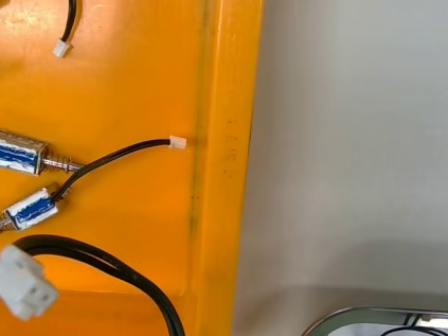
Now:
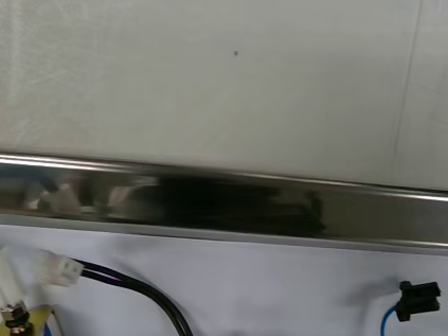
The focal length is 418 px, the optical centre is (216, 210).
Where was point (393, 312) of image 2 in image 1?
out of view
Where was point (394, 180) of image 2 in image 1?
out of view
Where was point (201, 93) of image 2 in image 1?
out of view
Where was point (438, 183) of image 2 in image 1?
out of view
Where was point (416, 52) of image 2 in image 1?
out of view
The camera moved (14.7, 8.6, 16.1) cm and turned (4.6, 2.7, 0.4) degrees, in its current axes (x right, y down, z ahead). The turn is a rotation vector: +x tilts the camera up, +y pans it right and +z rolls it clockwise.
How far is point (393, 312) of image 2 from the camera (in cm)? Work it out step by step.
In image 1: out of view, so can't triangulate
Depth: about 12.5 cm
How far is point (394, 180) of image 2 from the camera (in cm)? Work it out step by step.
In image 1: out of view, so can't triangulate
Depth: about 11.5 cm
